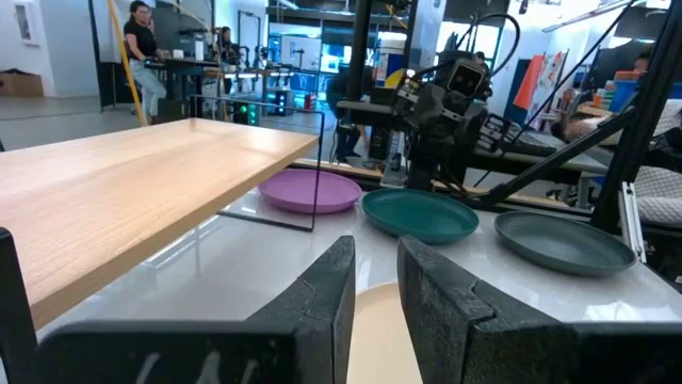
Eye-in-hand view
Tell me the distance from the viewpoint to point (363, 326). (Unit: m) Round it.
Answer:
about 0.35 meters
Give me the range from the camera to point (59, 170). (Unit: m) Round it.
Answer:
about 0.28 meters
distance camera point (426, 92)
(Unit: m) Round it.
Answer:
about 0.52 meters
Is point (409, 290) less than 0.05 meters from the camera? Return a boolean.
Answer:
false
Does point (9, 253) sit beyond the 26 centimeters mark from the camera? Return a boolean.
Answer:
false
